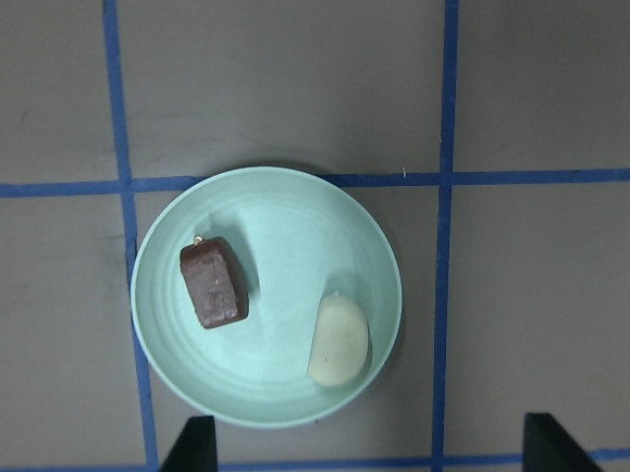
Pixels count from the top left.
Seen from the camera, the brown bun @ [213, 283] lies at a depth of 35 cm.
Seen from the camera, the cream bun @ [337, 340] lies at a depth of 36 cm.
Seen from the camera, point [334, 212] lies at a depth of 38 cm.
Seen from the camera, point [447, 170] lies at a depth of 38 cm.
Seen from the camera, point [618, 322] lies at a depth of 40 cm.
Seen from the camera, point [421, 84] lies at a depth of 37 cm.
